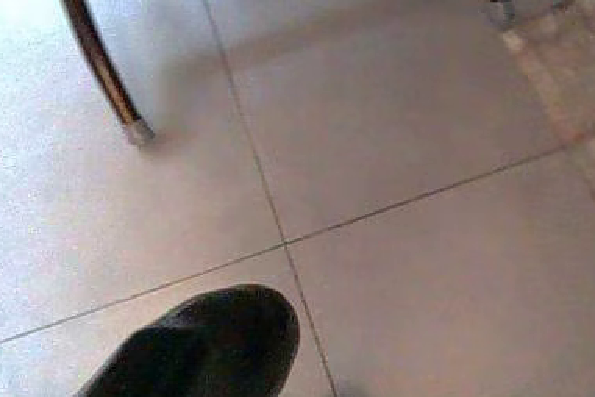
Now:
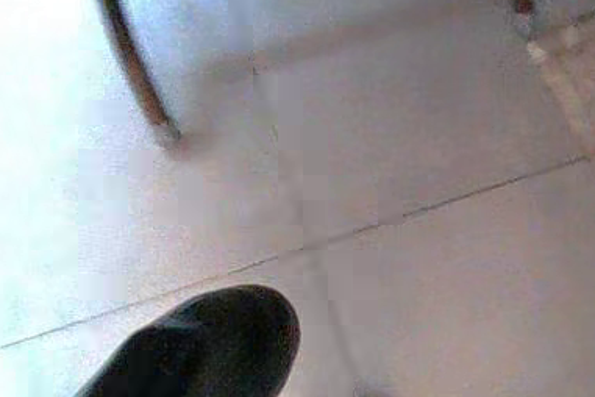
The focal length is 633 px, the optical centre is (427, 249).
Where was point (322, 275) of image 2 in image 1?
[296, 273]
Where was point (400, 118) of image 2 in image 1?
[373, 112]
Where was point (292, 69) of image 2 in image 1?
[264, 66]
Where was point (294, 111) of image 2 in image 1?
[266, 108]
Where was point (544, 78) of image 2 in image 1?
[520, 68]
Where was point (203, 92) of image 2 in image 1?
[176, 92]
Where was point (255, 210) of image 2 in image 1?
[228, 208]
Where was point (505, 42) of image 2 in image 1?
[480, 32]
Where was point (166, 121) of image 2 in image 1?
[137, 120]
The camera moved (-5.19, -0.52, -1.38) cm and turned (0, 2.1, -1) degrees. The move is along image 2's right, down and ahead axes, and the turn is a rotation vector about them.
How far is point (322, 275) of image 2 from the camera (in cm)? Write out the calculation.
Match in image 1: (296, 273)
Lens distortion: small
With the camera's turn undone = (296, 273) rotated by (0, -2.1, 1) degrees = (271, 271)
Shift in x = 271 - 322 = -51 px
Pixels from centre = 271 - 427 = -156 px
Depth = (focal length * move right - pixels from centre * move ahead) / shift = (633 * (-5.19) - (-156) * (-1.38)) / (-51) = (-3285.27 - 215.28) / (-51) = -3500.55 / (-51) = 68.6 cm
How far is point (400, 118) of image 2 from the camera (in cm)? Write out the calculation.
Match in image 1: (373, 112)
Lens distortion: small
With the camera's turn undone = (373, 112) rotated by (0, -2.1, 1) degrees = (352, 110)
Shift in x = 352 - 400 = -48 px
Pixels from centre = 352 - 427 = -75 px
Depth = (focal length * move right - pixels from centre * move ahead) / shift = (633 * (-5.19) - (-75) * (-1.38)) / (-48) = (-3285.27 - 103.5) / (-48) = -3388.77 / (-48) = 70.6 cm
